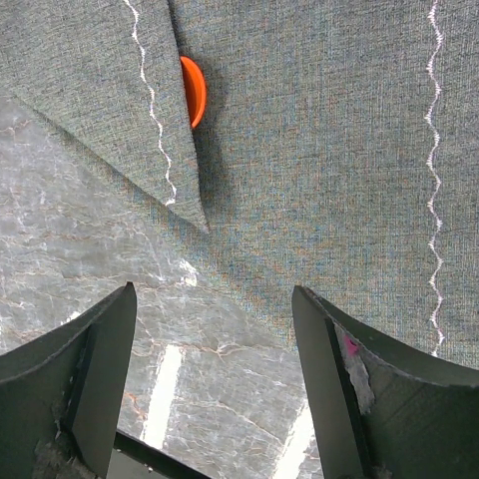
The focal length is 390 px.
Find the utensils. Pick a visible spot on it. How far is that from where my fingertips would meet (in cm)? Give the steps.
Where the fingertips would meet: pixel (213, 294), depth ≈ 14.9 cm
Utensils: pixel (193, 90), depth ≈ 21.7 cm
Ahead = object depth - fingertip depth = 21.7 - 14.9 = 6.8 cm
Right of the fingertips ≈ -1.2 cm
Down from the fingertips ≈ -10.4 cm
Distance = √(ahead² + right² + down²) = √(6.8² + (-1.2)² + (-10.4)²) = 12.5 cm
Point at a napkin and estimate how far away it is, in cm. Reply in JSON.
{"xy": [330, 170], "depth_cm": 21.9}
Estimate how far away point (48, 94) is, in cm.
24.5
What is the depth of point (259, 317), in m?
0.245
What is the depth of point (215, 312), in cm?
27.1
